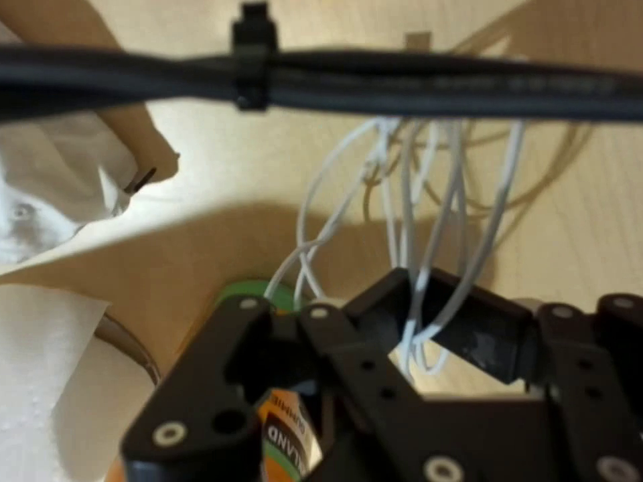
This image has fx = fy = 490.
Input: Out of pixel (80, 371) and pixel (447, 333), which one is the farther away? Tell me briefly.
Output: That would be pixel (80, 371).
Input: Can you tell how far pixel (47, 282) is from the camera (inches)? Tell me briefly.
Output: 13.5 in.
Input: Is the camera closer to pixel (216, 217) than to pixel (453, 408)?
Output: No.
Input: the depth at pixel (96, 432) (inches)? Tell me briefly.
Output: The camera is 12.1 in from pixel (96, 432).
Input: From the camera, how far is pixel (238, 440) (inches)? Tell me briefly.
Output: 3.4 in, roughly.
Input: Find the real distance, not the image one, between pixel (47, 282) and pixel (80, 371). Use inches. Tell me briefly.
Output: That's roughly 2.8 in.
